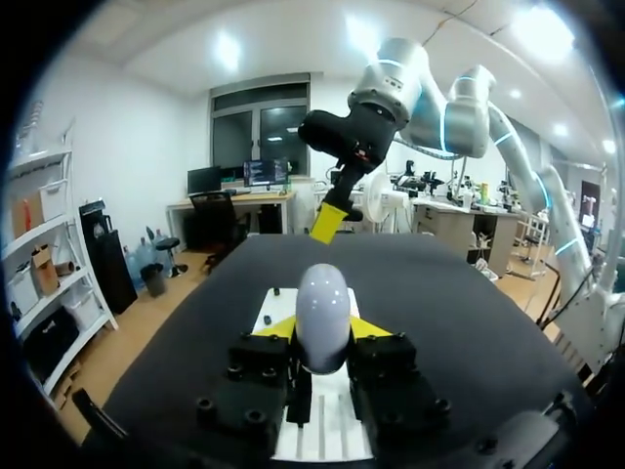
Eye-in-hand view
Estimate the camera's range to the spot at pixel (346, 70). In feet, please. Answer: 7.0 feet.
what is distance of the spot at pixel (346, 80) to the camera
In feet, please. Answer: 7.5 feet.
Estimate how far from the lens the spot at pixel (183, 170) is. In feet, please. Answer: 7.6 feet.
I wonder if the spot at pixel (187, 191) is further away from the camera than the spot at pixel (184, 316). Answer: Yes.
